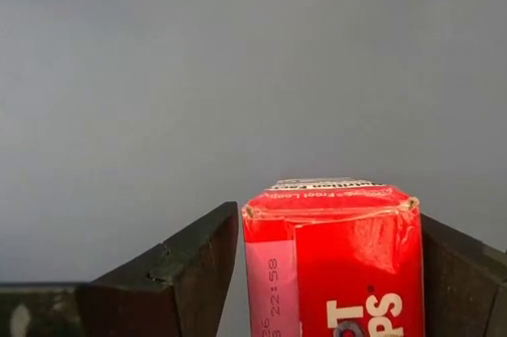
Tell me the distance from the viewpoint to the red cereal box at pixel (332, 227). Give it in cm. I'd estimate 7.3 cm.
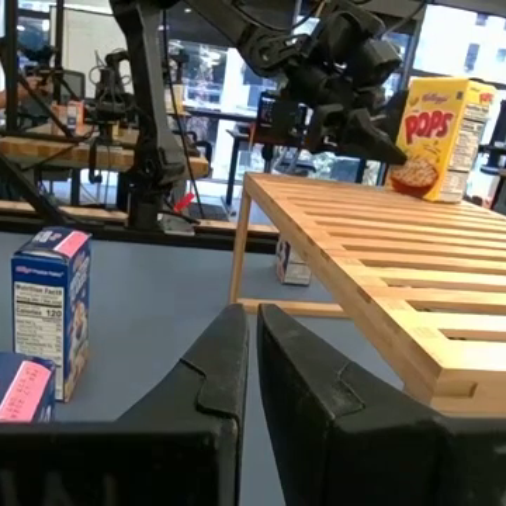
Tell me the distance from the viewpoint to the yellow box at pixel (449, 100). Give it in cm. I'd estimate 44.5 cm.
